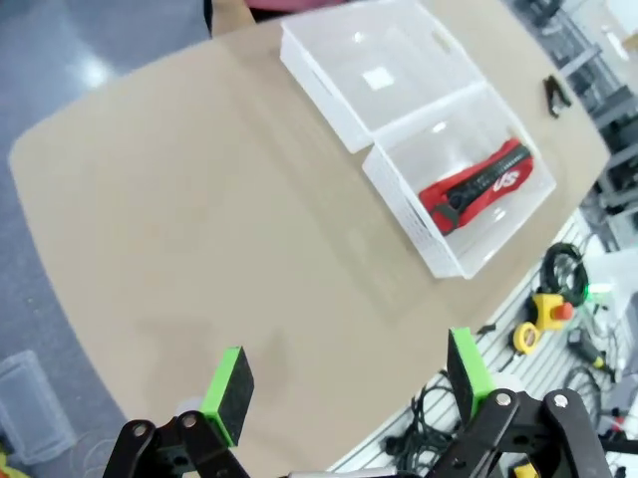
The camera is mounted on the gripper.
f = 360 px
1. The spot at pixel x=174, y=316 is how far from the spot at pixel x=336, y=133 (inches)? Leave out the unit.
13
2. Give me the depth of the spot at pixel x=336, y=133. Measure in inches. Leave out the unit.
20
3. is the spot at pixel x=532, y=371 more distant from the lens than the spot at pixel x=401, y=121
yep
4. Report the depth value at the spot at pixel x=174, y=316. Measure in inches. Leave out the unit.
15
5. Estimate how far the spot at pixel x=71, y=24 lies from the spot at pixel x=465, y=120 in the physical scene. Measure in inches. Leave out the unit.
80
